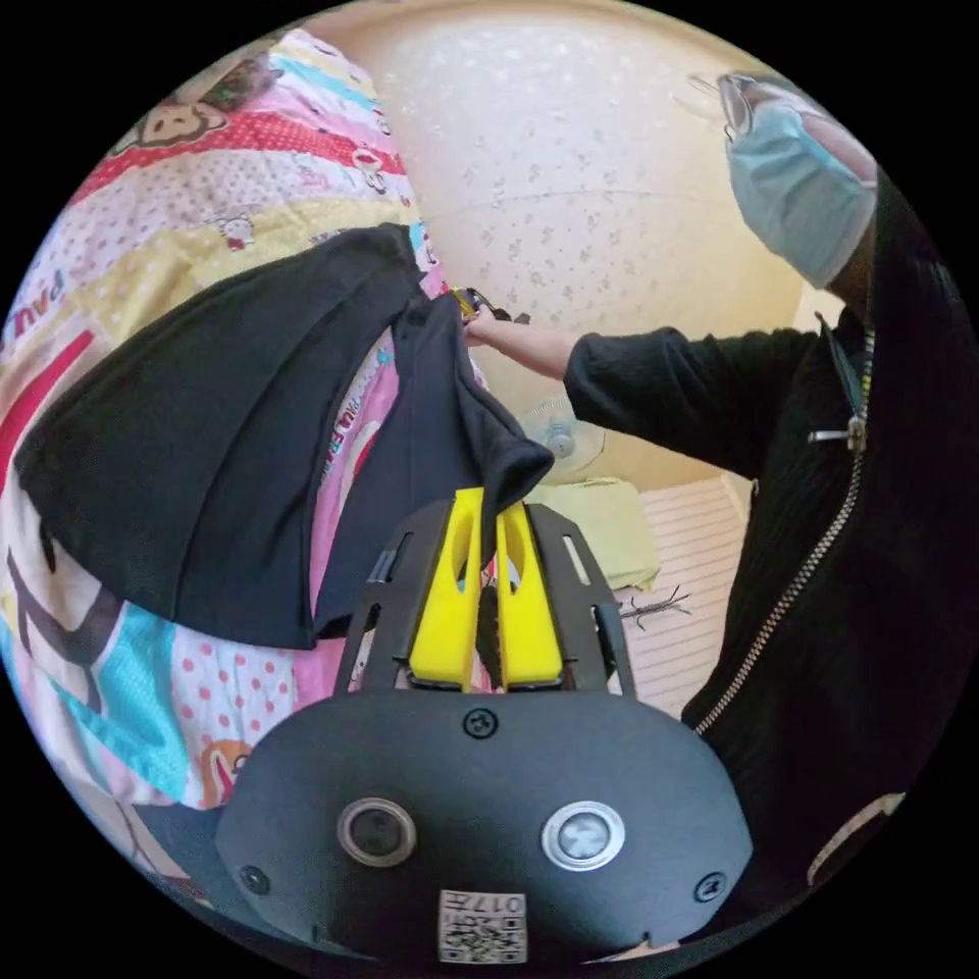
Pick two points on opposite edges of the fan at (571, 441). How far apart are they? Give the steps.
Physical size ≈ 41.3 cm
Endpoints: (543, 401), (587, 465)
Apparent size = sqrt((587 - 543)^2 + (465 - 401)^2) = 78 px
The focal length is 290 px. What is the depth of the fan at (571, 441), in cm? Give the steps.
Distance = focal length * physical size / apparent size = 290 * 41.3 / 78 = 153.6 cm
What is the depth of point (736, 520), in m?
2.44
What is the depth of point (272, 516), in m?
0.23
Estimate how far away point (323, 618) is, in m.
0.24
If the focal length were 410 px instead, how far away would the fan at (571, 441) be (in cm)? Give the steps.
Distance = focal length * physical size / apparent size = 410 * 41.3 / 78 = 217.1 cm
